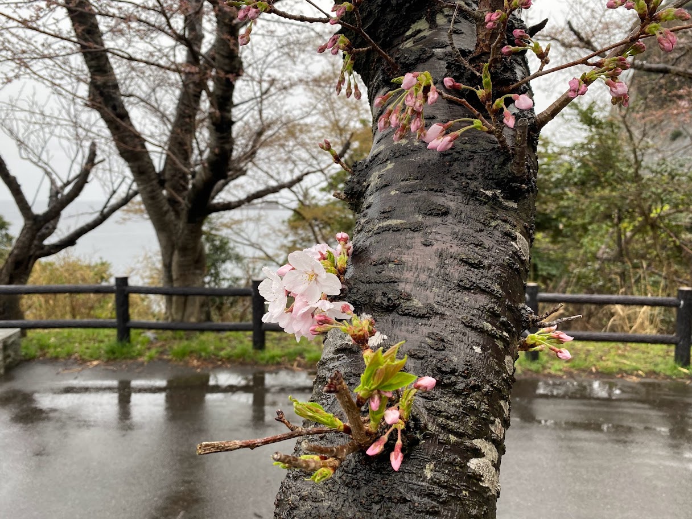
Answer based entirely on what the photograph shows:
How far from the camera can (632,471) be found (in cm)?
353

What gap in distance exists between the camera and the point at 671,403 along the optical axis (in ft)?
15.7

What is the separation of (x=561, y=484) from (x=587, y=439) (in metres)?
0.85

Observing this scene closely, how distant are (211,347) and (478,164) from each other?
5781mm

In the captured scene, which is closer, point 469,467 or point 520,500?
point 469,467

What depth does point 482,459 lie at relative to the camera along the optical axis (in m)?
0.60

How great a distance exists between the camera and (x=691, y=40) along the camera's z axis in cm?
567

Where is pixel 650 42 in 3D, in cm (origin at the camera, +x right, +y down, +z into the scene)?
(399, -284, 604)

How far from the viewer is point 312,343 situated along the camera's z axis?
6.46 meters

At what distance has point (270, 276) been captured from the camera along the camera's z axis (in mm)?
768

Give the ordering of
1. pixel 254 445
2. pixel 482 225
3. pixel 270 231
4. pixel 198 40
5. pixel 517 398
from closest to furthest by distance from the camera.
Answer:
pixel 254 445
pixel 482 225
pixel 517 398
pixel 198 40
pixel 270 231

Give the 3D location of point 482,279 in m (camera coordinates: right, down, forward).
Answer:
(0.20, 0.03, 0.69)

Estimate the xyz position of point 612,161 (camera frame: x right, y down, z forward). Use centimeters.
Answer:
(447, -165, 774)

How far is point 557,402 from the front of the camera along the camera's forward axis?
4762 mm

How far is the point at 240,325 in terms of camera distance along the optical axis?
19.8 feet

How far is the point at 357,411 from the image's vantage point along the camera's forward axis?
51 cm

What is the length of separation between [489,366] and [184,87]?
6.07 meters

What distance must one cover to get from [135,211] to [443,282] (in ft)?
29.0

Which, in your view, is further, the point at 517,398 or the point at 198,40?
the point at 198,40

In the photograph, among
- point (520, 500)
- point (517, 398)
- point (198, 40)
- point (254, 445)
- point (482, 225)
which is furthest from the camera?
point (198, 40)

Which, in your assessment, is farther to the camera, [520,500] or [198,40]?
[198,40]

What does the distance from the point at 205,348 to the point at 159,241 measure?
198 cm

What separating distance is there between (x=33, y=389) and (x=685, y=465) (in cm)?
623
